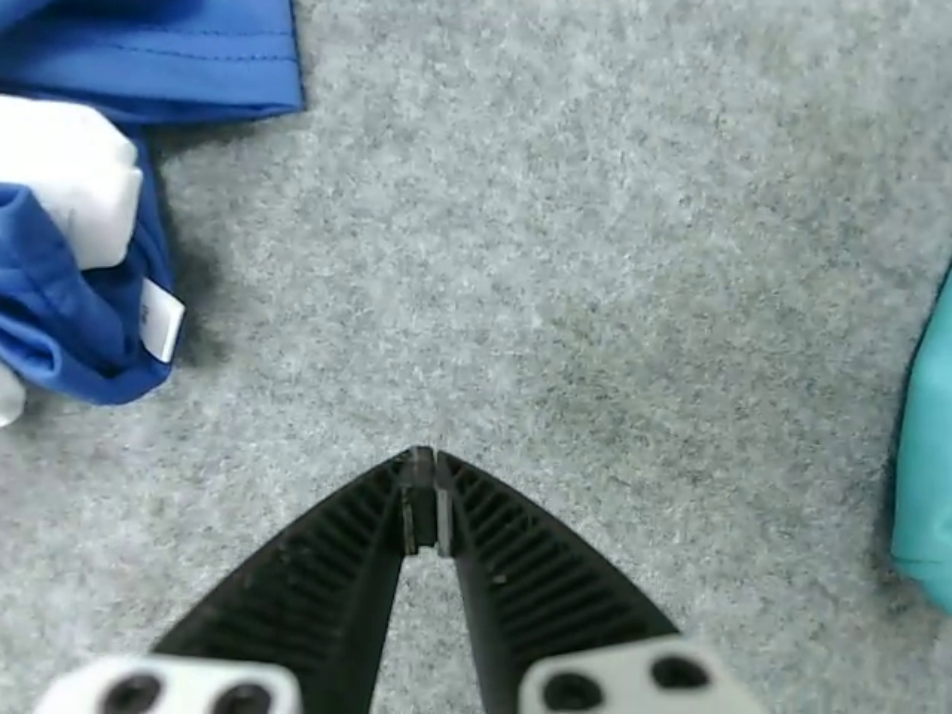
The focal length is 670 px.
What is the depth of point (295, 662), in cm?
7.9
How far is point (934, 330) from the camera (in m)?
0.174
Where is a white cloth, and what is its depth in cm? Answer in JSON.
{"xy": [64, 152], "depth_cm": 12.5}
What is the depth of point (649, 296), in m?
0.173
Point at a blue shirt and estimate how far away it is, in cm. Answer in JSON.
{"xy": [146, 60], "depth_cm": 14.9}
